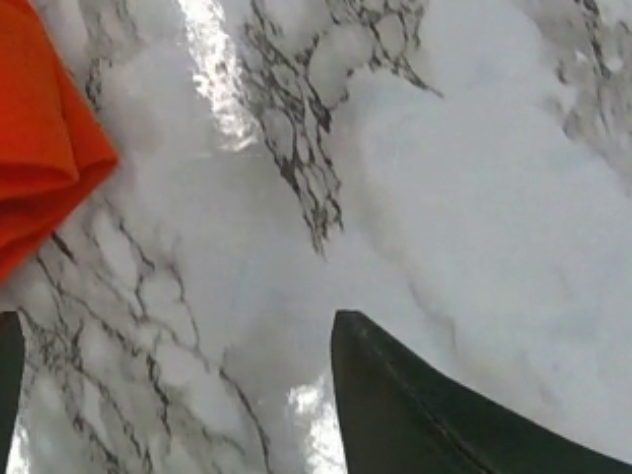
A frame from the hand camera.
### Need depth of the surface at 557,444 from the camera.
Judging by eye, the surface at 557,444 is 9.1cm from the camera.

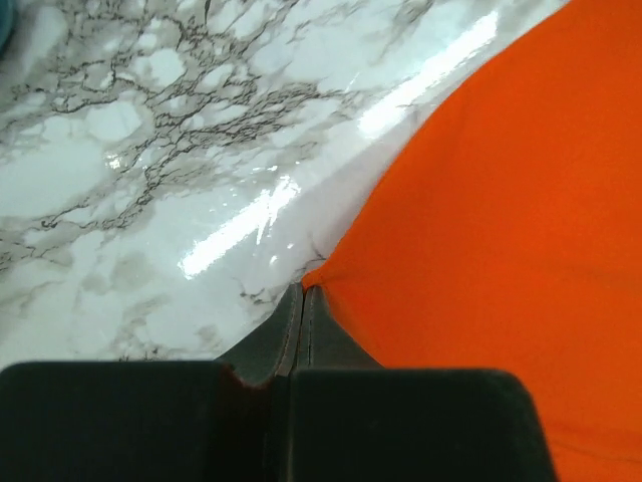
### Need depth of the surface at 543,382 from the camera.
Judging by eye, the surface at 543,382 is 23.1cm from the camera.

